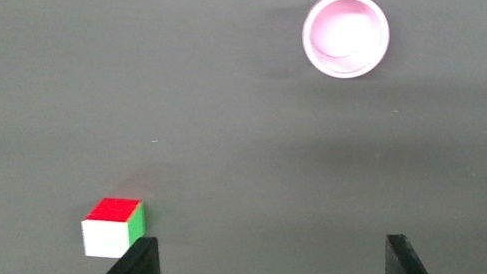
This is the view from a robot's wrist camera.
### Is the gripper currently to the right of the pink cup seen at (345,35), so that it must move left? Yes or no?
No

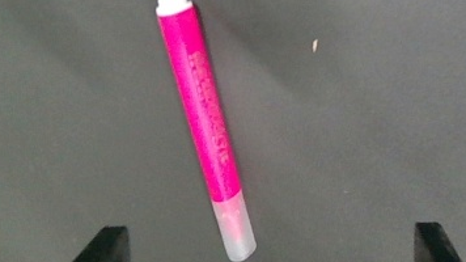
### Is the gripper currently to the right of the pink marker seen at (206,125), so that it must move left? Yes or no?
Yes

